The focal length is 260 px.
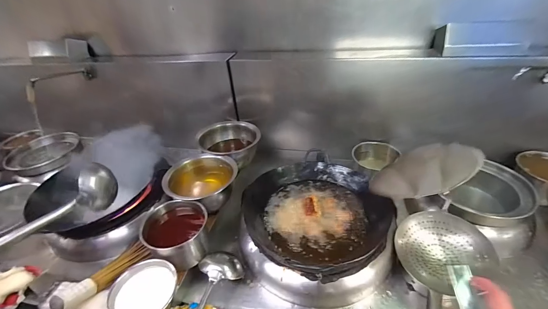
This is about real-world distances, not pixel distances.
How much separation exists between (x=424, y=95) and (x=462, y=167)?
82.6 cm

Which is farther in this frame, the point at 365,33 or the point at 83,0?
the point at 83,0

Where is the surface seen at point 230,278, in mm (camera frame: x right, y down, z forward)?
(-128, 367, 782)

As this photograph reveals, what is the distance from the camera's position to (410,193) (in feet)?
1.816

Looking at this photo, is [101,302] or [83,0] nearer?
[101,302]

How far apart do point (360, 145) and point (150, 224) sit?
89.3cm

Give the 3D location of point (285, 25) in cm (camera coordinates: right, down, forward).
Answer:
(5.2, -60.9, 124.2)

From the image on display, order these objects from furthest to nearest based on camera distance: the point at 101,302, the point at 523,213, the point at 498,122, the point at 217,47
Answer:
the point at 217,47, the point at 498,122, the point at 523,213, the point at 101,302

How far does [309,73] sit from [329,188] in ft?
2.115

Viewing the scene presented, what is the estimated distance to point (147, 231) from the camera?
832 millimetres

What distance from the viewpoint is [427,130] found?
4.151 feet

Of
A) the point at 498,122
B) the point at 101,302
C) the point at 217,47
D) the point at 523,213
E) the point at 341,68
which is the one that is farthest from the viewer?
the point at 217,47

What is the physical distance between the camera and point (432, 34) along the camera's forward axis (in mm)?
1050

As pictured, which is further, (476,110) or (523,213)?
(476,110)

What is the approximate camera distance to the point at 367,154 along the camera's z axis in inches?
46.43

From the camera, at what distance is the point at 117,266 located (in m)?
0.782

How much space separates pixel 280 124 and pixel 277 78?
233 millimetres

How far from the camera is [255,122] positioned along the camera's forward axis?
133.2 centimetres

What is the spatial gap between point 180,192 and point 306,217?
48.0cm

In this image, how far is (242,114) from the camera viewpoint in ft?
4.242

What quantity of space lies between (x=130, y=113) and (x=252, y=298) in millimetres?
1190

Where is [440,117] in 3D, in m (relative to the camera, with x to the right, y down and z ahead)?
(0.764, -0.168, 1.211)

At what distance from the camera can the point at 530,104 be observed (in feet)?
3.161
